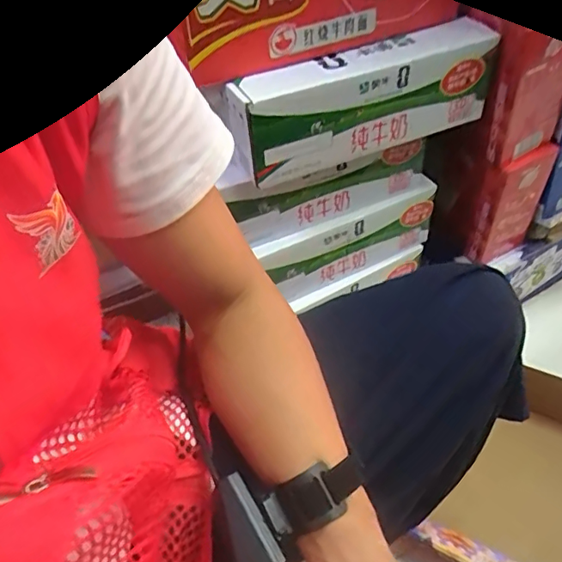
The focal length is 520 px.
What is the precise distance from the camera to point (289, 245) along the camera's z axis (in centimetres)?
75.2

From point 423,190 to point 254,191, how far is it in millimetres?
306

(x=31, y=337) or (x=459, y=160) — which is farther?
(x=459, y=160)

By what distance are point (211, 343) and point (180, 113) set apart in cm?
17.2

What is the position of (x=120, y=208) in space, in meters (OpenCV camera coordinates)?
(-0.091, -0.041, 0.298)

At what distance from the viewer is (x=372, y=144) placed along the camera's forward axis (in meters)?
0.67

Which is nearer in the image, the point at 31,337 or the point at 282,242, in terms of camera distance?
the point at 31,337

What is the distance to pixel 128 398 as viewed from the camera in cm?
34.5

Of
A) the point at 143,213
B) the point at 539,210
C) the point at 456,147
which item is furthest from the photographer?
the point at 539,210

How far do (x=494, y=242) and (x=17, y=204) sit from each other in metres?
0.90

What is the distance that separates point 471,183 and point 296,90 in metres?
0.39

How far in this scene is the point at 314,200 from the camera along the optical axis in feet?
2.42

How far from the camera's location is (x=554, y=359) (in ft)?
4.09

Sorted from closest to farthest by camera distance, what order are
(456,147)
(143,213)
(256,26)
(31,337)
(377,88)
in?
1. (31,337)
2. (143,213)
3. (256,26)
4. (377,88)
5. (456,147)

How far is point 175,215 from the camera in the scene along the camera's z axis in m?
0.32

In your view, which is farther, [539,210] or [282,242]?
[539,210]

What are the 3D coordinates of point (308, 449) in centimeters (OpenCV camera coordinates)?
(1.9, 11.7, 36.2)

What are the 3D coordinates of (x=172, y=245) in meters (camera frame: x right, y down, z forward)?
(-0.076, -0.025, 0.369)

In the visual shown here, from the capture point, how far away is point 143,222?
0.31m

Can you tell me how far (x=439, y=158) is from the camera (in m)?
0.89

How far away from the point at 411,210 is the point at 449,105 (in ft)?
0.58

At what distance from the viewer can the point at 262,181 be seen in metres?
0.63

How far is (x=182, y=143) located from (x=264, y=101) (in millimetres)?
321
